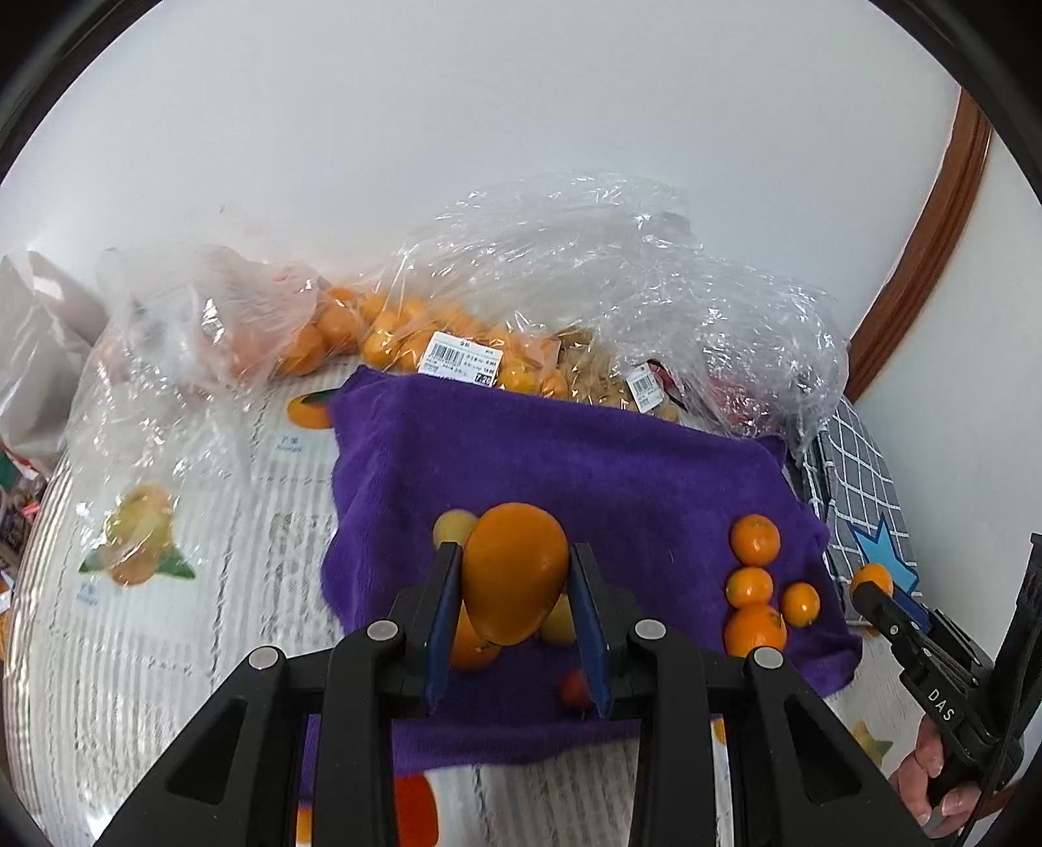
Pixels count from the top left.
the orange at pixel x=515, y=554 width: 28mm
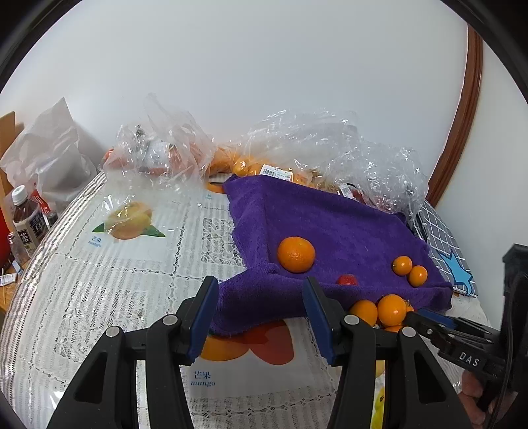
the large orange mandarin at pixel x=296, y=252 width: 41mm
